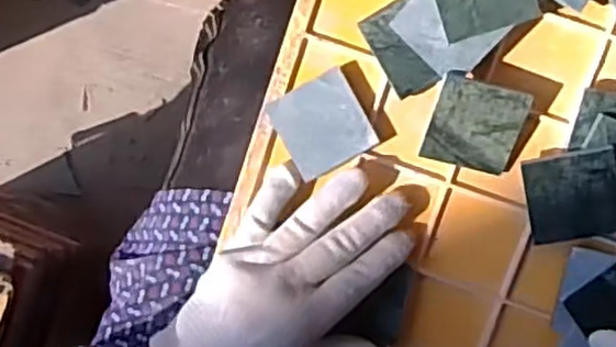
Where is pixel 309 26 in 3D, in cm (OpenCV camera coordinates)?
(0.1, -8.4, 43.4)

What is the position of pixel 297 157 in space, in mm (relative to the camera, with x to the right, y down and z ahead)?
(-6, -9, 437)

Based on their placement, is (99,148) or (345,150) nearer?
(345,150)

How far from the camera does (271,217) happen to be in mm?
431

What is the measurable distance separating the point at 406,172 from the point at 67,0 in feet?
2.225

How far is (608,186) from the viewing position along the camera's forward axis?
40.1 centimetres

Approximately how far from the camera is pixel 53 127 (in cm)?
96.1

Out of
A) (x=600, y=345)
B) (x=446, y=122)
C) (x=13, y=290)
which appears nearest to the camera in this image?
(x=600, y=345)

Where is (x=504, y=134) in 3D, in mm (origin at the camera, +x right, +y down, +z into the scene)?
(107, -21, 410)

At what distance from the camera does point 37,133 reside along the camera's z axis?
3.154 feet

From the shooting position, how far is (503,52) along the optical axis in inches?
16.41

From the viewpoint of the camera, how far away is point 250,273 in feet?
1.330

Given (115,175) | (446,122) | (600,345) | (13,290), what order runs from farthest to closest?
1. (115,175)
2. (13,290)
3. (446,122)
4. (600,345)

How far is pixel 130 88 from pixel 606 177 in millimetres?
685

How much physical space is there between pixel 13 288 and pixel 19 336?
5.6 cm

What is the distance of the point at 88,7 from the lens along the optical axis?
0.968 metres

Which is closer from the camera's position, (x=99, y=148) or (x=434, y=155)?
(x=434, y=155)

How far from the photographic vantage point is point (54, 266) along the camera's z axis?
551 mm

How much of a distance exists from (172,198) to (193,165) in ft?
0.082

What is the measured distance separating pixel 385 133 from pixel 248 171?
0.083 m

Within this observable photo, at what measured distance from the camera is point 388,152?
0.439m

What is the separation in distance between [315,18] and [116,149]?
0.576m

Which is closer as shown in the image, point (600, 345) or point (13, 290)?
point (600, 345)
